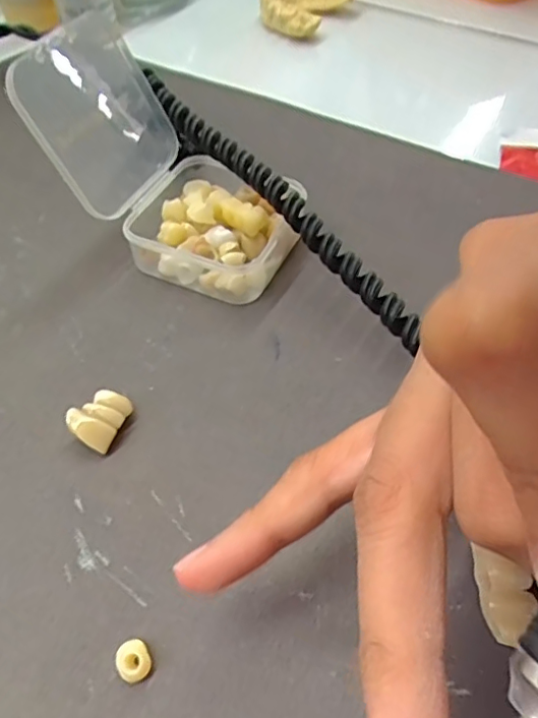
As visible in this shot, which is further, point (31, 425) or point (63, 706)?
point (31, 425)

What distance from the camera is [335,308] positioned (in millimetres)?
204

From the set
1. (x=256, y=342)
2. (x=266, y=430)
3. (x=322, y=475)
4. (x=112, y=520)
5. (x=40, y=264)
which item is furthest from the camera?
(x=40, y=264)

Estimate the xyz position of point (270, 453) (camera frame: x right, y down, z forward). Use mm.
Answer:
(0, 28, 170)

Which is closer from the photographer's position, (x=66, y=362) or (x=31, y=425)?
(x=31, y=425)

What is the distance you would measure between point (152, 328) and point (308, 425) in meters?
0.067

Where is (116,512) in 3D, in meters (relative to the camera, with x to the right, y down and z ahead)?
(-0.041, 0.041, 0.154)

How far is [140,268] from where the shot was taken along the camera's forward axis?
21.9 cm

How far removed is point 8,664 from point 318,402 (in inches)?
4.26

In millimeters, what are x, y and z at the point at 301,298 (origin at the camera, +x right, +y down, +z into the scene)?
(12, -22, 209)

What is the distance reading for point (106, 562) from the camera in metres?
0.147

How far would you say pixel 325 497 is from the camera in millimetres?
125

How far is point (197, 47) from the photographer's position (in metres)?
0.393

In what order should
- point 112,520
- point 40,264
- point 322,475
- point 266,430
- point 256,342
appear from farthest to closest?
point 40,264 → point 256,342 → point 266,430 → point 112,520 → point 322,475

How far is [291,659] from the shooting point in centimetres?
13.1

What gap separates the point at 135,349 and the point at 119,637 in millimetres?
93

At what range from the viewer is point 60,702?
13.0 centimetres

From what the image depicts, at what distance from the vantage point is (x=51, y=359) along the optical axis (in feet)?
0.631

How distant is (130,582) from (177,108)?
177 mm

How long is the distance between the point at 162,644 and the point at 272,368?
0.089 meters

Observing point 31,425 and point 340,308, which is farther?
point 340,308

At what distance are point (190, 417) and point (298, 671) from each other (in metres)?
0.079

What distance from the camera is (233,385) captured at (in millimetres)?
186
